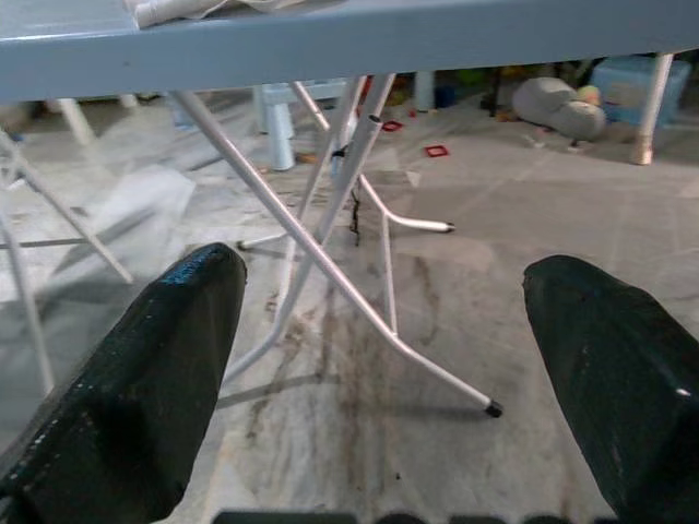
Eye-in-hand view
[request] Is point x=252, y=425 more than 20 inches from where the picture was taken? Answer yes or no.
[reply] Yes.
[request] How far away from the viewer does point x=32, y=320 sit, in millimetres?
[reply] 825 millimetres.
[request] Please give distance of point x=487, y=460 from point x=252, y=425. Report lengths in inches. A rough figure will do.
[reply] 17 inches.
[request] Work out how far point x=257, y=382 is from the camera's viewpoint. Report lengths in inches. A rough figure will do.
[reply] 36 inches.
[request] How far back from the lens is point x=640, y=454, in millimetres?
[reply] 64 millimetres.
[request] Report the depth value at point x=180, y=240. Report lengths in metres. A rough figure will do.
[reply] 1.30 metres.
